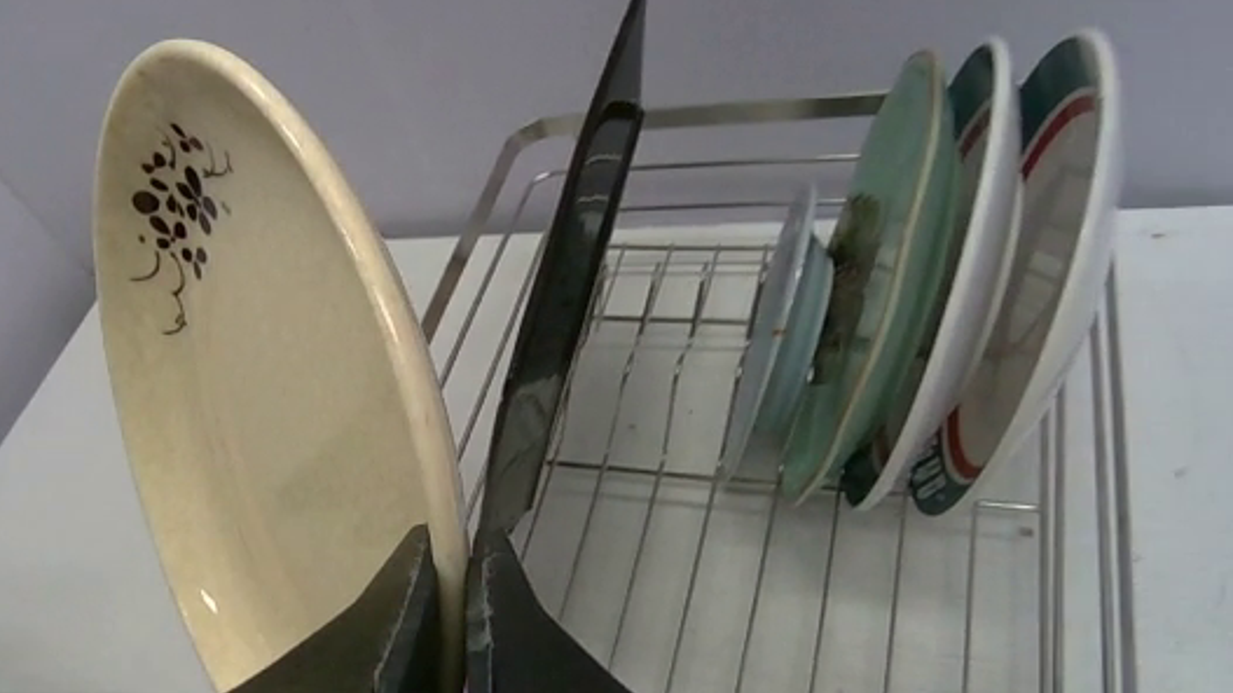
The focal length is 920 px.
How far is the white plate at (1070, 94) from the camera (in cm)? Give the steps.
Physical size ≈ 16.1 cm
Edges: (977, 488), (1105, 37)
Size in the image = √((1105 - 977)² + (488 - 37)²) = 469 px
Depth = focal length · physical size / size in the image = 920 · 16.1 / 469 = 31.6 cm
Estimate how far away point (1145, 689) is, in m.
0.375
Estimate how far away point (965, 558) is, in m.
0.428
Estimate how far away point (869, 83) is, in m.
0.514
